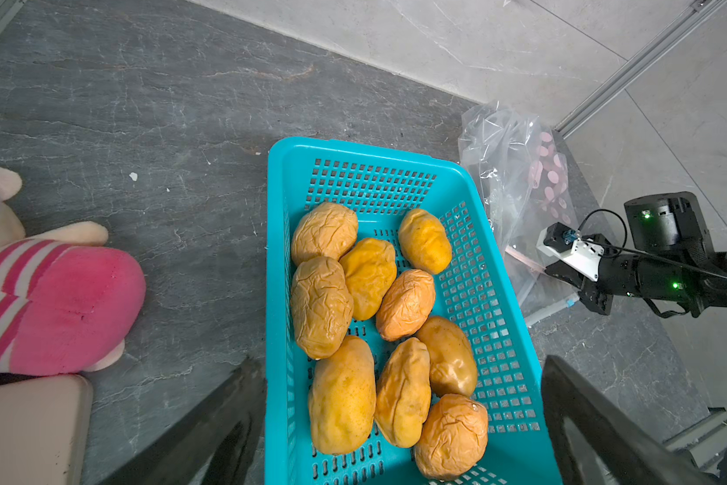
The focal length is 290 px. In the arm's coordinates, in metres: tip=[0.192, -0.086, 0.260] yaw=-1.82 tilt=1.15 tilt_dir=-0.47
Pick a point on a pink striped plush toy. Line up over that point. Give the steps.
Pink striped plush toy: pixel (65, 288)
Spot straight below the gripper: (287, 416)
Gap right in the image ≈ -0.177 m
Gap up in the image ≈ 0.066 m
Image right, in the arm's axes = (cos(yaw), sin(yaw)) = (cos(-1.82), sin(-1.82)) = (-0.247, -0.969)
Image up, in the arm's axes = (-sin(yaw), cos(yaw)) = (0.969, -0.247)
Move = gap right × image right + gap up × image up = -0.177 × (-0.247, -0.969) + 0.066 × (0.969, -0.247) = (0.108, 0.155) m
Target = tip + move = (0.192, -0.086) + (0.108, 0.155) = (0.300, 0.069) m
Length of the move = √(0.108² + 0.155²) = 0.189 m
Already lined up (within 0.02 m)? 0.189 ≥ 0.02, so no
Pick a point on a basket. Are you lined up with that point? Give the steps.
Basket: pixel (383, 182)
Spot straight below the gripper: (287, 416)
Gap right in the image ≈ 0.057 m
Gap up in the image ≈ 0.241 m
Image right, in the arm's axes = (cos(yaw), sin(yaw)) = (cos(-1.82), sin(-1.82)) = (-0.247, -0.969)
Image up, in the arm's axes = (-sin(yaw), cos(yaw)) = (0.969, -0.247)
Move = gap right × image right + gap up × image up = 0.057 × (-0.247, -0.969) + 0.241 × (0.969, -0.247) = (0.219, -0.115) m
Target = tip + move = (0.192, -0.086) + (0.219, -0.115) = (0.411, -0.201) m
Length of the move = √(0.219² + (-0.115)²) = 0.247 m
Lined up (within 0.02 m)? 0.247 ≥ 0.02, so no
